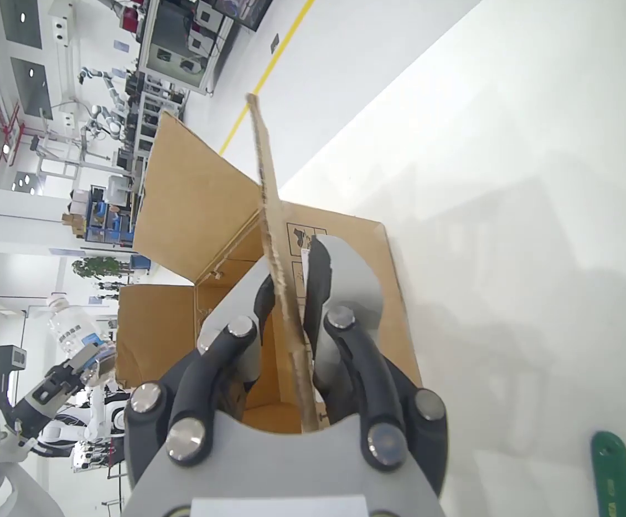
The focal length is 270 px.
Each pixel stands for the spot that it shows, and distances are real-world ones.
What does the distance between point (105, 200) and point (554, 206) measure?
6.075 m

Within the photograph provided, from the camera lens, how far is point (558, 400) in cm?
19.4

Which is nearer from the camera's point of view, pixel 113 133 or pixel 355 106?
pixel 355 106

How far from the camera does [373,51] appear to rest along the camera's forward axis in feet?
3.907

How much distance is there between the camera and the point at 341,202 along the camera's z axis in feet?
1.307

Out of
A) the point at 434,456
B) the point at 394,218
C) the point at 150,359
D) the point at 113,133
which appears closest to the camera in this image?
the point at 434,456

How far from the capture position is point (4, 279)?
5.471 m

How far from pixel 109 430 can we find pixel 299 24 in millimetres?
2899

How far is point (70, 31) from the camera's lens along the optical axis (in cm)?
433.4

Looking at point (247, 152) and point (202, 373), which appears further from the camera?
point (247, 152)

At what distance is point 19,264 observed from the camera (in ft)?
18.343

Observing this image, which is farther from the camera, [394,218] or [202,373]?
[394,218]

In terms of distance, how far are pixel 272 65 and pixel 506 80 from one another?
2.200 m

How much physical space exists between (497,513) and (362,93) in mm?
1417

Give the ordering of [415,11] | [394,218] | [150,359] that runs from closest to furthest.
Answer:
[394,218], [150,359], [415,11]

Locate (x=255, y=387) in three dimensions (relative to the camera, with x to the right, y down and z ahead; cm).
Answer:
(-10.4, 23.1, 46.2)

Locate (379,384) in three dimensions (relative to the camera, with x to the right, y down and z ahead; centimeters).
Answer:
(1.7, 3.3, 7.0)

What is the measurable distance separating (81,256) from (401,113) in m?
7.323

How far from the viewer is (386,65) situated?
3.720 feet

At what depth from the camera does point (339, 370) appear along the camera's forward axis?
0.088 metres

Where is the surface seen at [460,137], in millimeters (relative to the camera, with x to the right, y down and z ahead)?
(146, -120, 268)

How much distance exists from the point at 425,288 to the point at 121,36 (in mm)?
7201

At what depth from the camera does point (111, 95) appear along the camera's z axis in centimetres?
407.3
